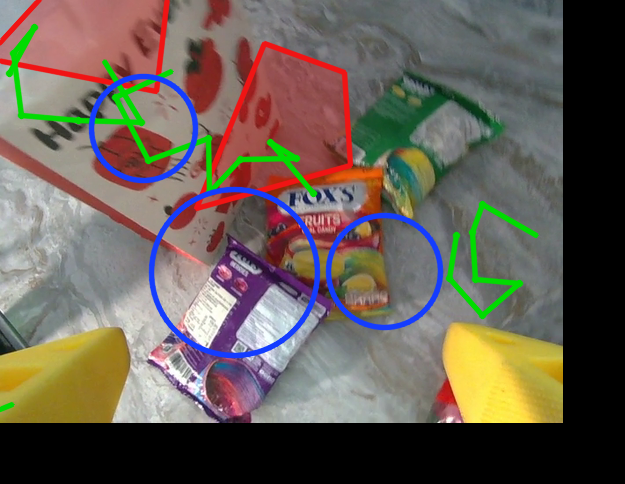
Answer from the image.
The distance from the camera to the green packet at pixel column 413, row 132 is 36.7 cm.
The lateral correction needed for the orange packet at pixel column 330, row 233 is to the right.
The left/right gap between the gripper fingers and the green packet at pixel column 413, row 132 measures 14.1 cm right.
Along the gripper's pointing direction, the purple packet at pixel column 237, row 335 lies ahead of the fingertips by 17.8 cm.
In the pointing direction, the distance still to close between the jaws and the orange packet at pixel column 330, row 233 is 24.4 cm.
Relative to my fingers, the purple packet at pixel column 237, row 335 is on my left.
